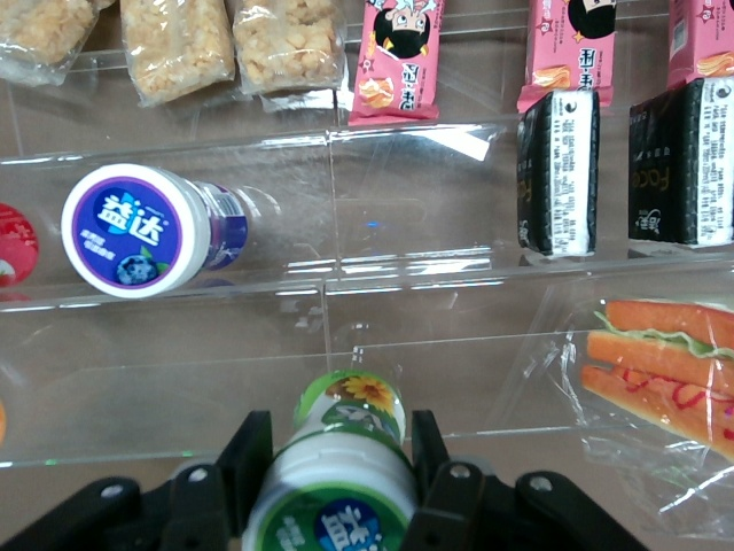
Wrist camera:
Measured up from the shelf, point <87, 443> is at 5 in.
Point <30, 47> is 2 in above the shelf.
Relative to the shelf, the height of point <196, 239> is 7 in.
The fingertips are 8 in off the shelf.
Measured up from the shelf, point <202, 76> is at 2 in.
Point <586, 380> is 6 in above the shelf.
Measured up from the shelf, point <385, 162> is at 0 in.
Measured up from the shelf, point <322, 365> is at 0 in.
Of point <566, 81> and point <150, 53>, point <566, 81> is higher.
